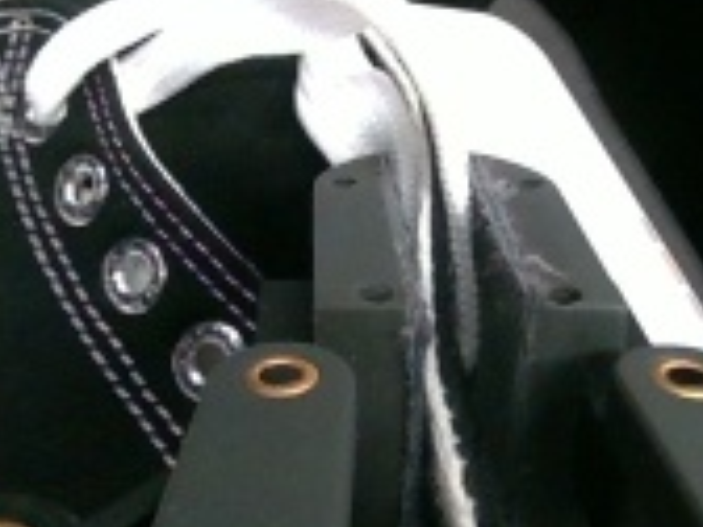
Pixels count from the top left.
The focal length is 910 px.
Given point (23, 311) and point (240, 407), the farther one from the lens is point (23, 311).
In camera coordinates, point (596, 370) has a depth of 7.9 cm.
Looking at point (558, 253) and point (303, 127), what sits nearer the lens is point (558, 253).
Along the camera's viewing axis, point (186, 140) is 11.4 cm out.
